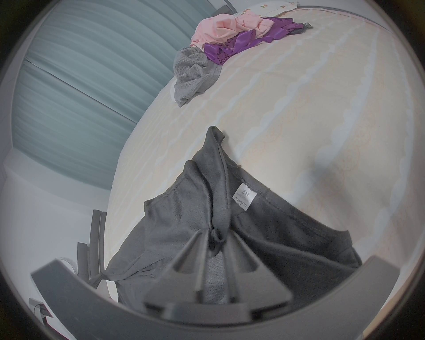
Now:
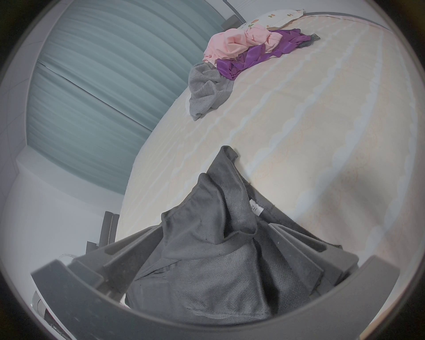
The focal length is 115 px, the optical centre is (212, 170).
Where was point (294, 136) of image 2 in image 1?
[288, 114]
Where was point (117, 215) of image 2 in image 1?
[105, 213]
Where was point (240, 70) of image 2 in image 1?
[229, 55]
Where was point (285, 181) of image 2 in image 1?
[280, 161]
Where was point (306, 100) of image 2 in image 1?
[298, 79]
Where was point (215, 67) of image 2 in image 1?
[202, 51]
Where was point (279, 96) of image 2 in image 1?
[269, 76]
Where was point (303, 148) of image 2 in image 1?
[298, 126]
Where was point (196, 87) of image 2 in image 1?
[181, 71]
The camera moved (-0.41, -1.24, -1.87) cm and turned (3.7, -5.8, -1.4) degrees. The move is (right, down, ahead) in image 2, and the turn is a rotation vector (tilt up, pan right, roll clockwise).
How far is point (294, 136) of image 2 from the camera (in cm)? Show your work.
Same point in image 1: (288, 114)
Lens distortion: too large to triangulate
Depth by eye ≈ 12.2 cm
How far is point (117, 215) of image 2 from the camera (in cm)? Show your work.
Same point in image 1: (105, 213)
Lens distortion: too large to triangulate
Depth by eye ≈ 167.7 cm
